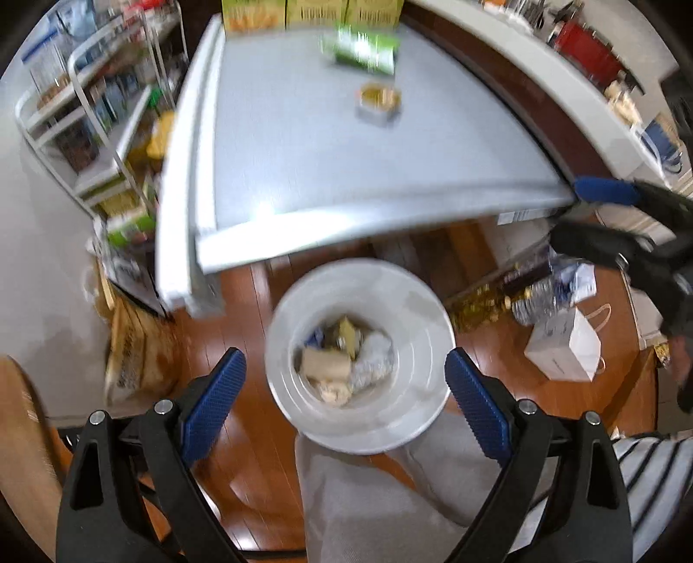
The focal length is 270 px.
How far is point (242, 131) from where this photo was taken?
178 millimetres

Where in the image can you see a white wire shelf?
(86, 111)

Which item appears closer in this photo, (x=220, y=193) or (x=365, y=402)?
(x=220, y=193)

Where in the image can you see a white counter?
(540, 64)

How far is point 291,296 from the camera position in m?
0.363

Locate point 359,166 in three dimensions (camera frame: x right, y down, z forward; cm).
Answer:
(1.1, -8.3, 17.6)

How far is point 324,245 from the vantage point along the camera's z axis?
14.9cm

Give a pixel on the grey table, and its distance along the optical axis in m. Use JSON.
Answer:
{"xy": [303, 165], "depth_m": 0.171}

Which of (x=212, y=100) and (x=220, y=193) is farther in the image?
(x=212, y=100)

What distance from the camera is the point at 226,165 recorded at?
165 millimetres

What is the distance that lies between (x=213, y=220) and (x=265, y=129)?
9.2 centimetres

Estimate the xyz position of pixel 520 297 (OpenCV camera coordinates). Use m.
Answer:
(0.531, 0.044, 0.672)

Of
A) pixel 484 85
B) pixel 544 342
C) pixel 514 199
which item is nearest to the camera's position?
pixel 514 199

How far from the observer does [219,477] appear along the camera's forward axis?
0.635m

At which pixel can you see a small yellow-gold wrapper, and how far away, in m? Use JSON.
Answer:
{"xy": [379, 101], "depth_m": 0.186}

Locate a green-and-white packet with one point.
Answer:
(358,48)

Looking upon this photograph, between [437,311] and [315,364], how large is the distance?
24.3 cm

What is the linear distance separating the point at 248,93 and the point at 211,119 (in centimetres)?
5.1

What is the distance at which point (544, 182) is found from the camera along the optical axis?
211 mm

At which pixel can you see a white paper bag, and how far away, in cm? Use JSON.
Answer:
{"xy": [567, 347], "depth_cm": 68.1}

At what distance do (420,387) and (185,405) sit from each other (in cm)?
41.0

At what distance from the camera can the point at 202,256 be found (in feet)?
0.438

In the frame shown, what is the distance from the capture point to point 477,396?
3.09 inches
